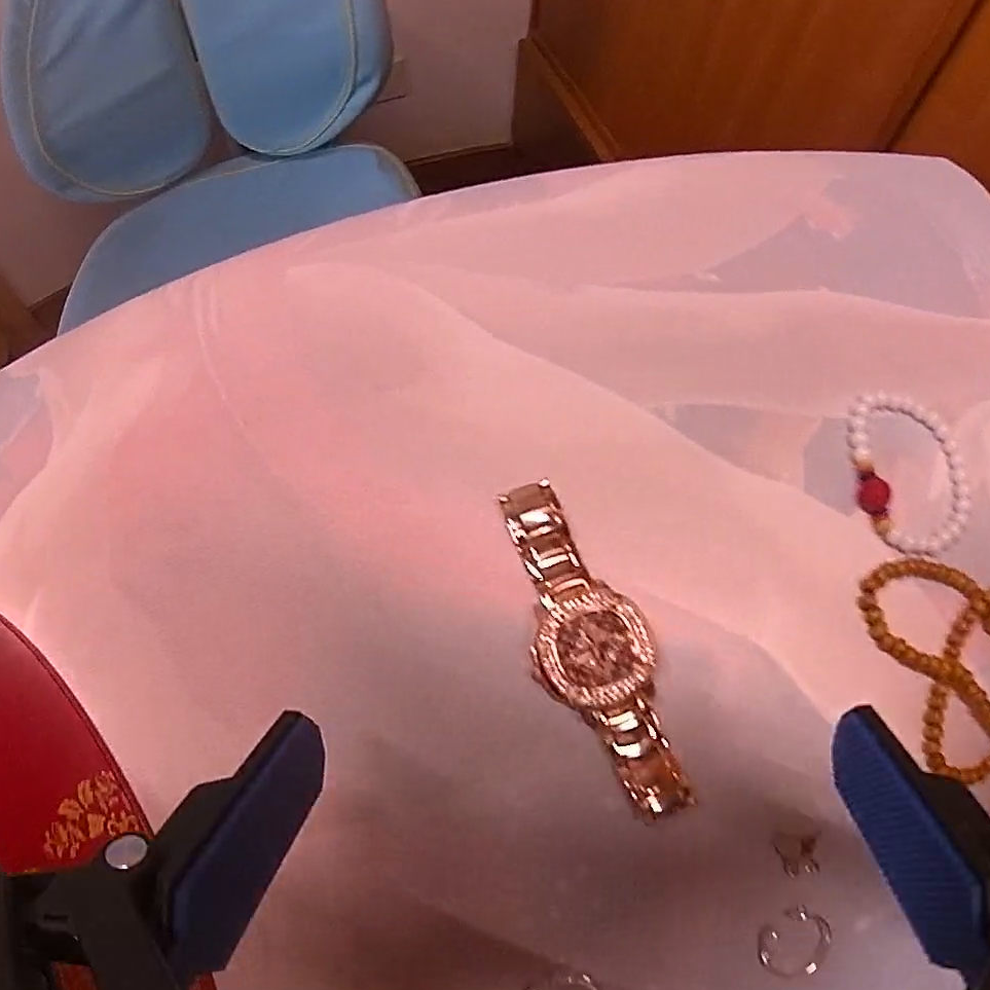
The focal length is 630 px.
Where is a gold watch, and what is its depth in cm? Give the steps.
Position in the image: (596, 656)
Endpoints: (550, 484), (632, 805)
Apparent size = √((632 - 550)² + (805 - 484)²) = 331 px
Physical size ≈ 9.4 cm
Depth = focal length · physical size / apparent size = 630 · 9.4 / 331 = 17.9 cm
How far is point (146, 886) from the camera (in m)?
0.061
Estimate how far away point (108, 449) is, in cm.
16.7
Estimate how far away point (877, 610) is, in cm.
18.6
